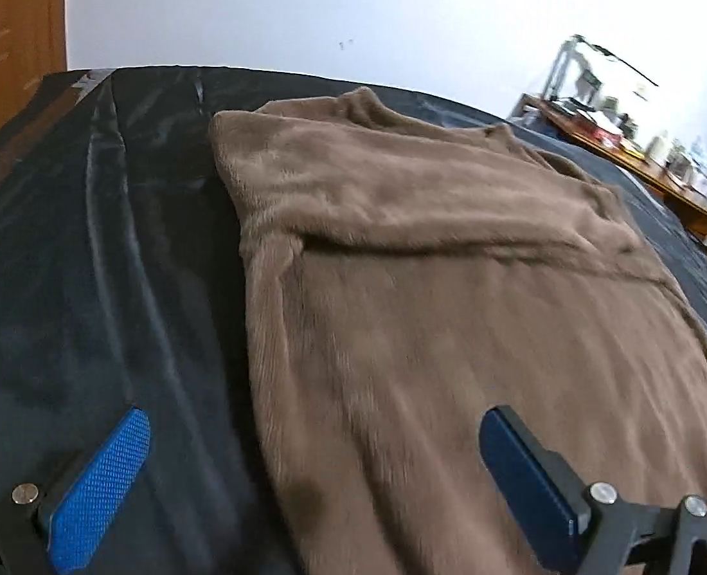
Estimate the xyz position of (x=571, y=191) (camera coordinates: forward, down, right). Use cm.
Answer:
(39.9, -10.9, 25.4)

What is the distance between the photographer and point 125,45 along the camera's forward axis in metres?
1.285

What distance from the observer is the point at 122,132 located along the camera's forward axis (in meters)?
0.325

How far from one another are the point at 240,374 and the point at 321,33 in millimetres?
1667

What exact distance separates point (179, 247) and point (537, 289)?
0.854 feet

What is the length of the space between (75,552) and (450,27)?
6.386ft

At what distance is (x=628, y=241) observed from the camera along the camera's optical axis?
1.161ft

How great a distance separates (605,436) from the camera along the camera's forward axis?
0.201 m

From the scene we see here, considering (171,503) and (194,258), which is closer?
(171,503)

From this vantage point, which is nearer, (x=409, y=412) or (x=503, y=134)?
(x=409, y=412)

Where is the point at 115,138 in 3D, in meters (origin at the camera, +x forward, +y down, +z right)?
(0.314, -0.147, -0.228)

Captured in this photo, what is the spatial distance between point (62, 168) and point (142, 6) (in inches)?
61.28

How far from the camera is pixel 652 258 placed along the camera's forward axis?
0.371 metres

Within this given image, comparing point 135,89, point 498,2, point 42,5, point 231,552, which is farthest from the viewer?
point 498,2

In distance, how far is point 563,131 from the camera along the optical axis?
1.656 m

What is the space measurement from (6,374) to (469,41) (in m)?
1.975

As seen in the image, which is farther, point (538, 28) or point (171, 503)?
point (538, 28)

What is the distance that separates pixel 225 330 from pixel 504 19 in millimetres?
1970

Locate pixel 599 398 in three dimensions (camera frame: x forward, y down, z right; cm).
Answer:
(22.1, 7.3, 16.7)

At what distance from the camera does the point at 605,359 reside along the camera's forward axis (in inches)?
9.82

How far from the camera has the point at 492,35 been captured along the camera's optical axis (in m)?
1.519

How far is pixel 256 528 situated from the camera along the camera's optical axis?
138mm

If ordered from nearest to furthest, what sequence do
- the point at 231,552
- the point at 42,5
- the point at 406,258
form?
the point at 231,552 → the point at 406,258 → the point at 42,5
